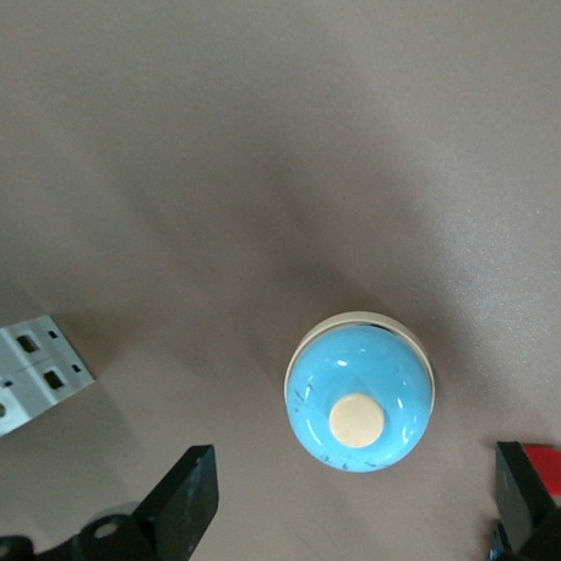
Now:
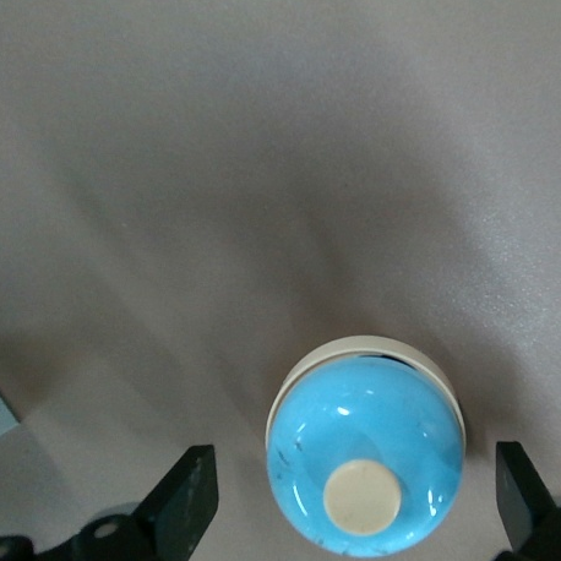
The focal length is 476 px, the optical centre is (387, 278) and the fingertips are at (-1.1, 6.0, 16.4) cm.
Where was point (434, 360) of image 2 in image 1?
[410, 328]
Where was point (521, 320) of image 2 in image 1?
[477, 299]
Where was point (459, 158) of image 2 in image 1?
[429, 177]
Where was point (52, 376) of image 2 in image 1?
[118, 344]
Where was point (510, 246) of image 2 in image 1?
[467, 243]
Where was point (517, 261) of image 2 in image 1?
[473, 254]
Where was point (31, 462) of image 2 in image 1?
[103, 411]
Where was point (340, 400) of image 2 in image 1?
[340, 355]
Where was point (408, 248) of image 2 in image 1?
[391, 244]
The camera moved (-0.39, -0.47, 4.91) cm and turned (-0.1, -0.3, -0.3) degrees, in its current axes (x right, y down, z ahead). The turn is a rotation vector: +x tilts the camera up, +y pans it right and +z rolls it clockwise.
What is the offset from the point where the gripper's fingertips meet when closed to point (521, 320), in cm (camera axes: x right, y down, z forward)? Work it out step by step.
Same point in image 1: (477, 299)
Lens distortion: small
Corrected for the turn = (477, 299) rotated by (0.1, 0.3, 0.3) degrees = (479, 299)
Shift in x = 479 - 521 = -42 px
Pixels from centre = 479 - 387 = 92 px
Depth = (focal length * move right - pixels from centre * move ahead) / shift = (476 * (-0.39) - 92 * 4.91) / (-42) = (-185.64 - 451.72) / (-42) = -637.36 / (-42) = 15.2 cm
Right of the camera = (x - centre x) * depth / focal length = (521 - 387) * 15.2 / 476 = 4.3 cm
Down from the camera = (y - centre y) * depth / focal length = (320 - 278) * 15.2 / 476 = 1.3 cm
From the fingertips = (right, down, depth) - fingertips = (4.3, 1.3, 15.2) - (-1.1, 6.0, 16.4) = (5.4, -4.7, -1.2) cm
Between the fingers? no
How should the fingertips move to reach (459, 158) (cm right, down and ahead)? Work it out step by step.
Same point in image 1: (429, 177)
Lens distortion: small
Corrected for the turn = (429, 177) rotated by (0.1, 0.3, 0.3) degrees = (432, 176)
Shift in x = 432 - 459 = -27 px
Pixels from centre = 432 - 387 = 45 px
Depth = (focal length * move right - pixels from centre * move ahead) / shift = (476 * (-0.39) - 45 * 4.91) / (-27) = (-185.64 - 220.95) / (-27) = -406.59 / (-27) = 15.1 cm
Right of the camera = (x - centre x) * depth / focal length = (459 - 387) * 15.1 / 476 = 2.3 cm
Down from the camera = (y - centre y) * depth / focal length = (158 - 278) * 15.1 / 476 = -3.8 cm
From the fingertips = (right, down, depth) - fingertips = (2.3, -3.8, 15.1) - (-1.1, 6.0, 16.4) = (3.4, -9.8, -1.3) cm
Between the fingers? no
